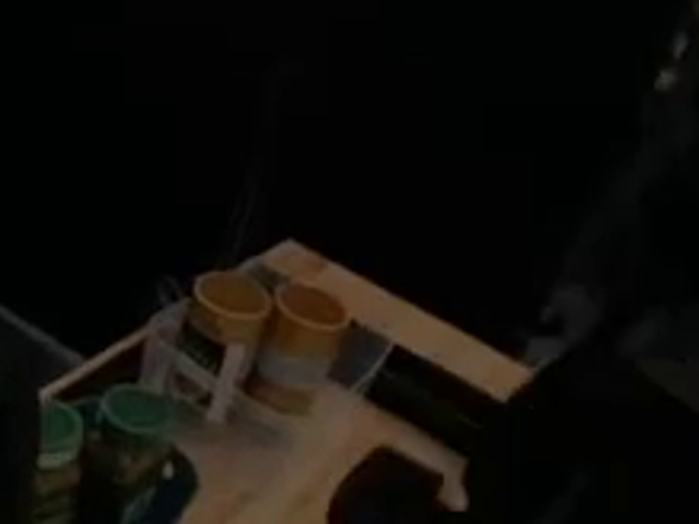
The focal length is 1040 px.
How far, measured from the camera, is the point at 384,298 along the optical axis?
1.05 m

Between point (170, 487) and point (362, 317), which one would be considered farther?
point (362, 317)

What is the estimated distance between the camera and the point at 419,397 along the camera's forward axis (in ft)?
2.97

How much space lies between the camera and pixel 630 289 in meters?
0.36

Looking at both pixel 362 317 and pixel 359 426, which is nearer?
pixel 359 426

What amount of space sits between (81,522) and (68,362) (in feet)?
5.25

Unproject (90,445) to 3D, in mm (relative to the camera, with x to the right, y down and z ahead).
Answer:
(-154, 109, 602)

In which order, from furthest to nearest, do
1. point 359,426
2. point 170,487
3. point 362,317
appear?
point 362,317 > point 359,426 > point 170,487

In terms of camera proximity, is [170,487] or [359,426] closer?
[170,487]

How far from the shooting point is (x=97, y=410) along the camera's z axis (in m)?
0.64

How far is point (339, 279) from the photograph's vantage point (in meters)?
1.06

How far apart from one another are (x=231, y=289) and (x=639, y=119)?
929 mm

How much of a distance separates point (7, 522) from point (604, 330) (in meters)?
0.26

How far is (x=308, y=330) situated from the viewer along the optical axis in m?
0.75

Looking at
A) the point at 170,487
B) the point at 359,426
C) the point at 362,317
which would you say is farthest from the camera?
the point at 362,317

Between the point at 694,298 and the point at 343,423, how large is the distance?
1.778ft

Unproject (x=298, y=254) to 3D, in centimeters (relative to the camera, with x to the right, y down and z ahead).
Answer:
(-5.6, -0.8, 107.2)

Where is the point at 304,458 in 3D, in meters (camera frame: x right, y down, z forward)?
(-0.037, 0.150, 0.800)

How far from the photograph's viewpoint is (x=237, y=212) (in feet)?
6.32

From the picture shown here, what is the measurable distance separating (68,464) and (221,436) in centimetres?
22.5

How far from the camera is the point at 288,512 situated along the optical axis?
2.439 ft

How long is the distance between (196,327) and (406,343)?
304 millimetres

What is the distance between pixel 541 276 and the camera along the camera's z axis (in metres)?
1.66
